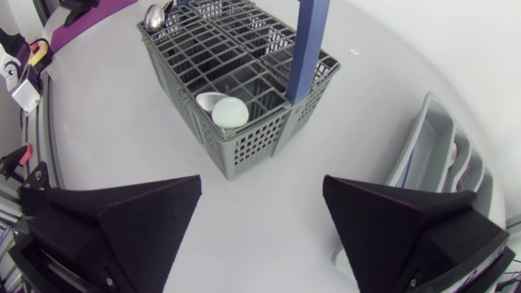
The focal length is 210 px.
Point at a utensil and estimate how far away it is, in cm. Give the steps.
Position in the image: (229, 111)
Edge pixels: (212, 112), (248, 112)
Apparent size = 248 - 212 = 36 px
Physical size: about 2.5 cm
Distance from the camera = focal length * physical size / apparent size = 210 * 2.5 / 36 = 14.6 cm
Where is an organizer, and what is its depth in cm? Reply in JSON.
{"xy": [225, 50], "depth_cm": 19.2}
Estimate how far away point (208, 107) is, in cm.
14.7
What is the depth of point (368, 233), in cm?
6.5
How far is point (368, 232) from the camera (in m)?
0.07
